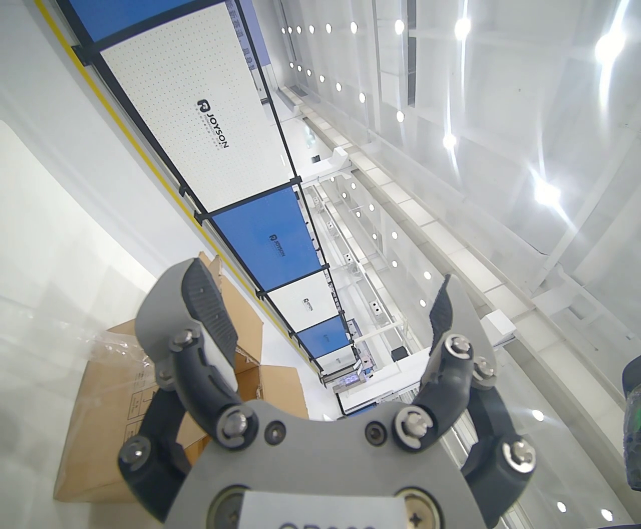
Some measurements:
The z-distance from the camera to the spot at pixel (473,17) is 188.3in.
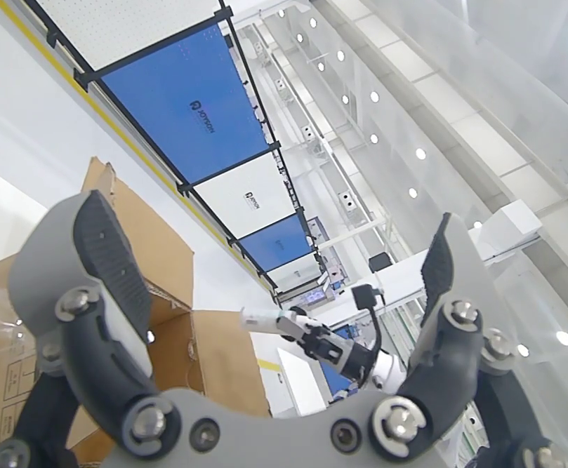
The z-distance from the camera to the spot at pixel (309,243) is 204.6in.
